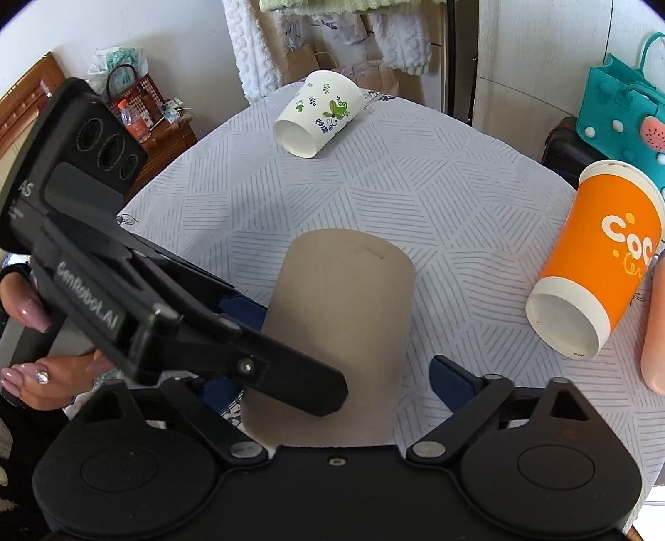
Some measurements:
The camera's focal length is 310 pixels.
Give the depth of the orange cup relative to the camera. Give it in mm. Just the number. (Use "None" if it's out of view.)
128
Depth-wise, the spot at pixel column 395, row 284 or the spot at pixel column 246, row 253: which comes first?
spot at pixel column 395, row 284
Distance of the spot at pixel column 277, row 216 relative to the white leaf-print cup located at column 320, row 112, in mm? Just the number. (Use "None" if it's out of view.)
108
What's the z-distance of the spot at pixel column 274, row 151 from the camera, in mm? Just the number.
310
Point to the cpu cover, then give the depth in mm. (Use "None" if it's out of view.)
None
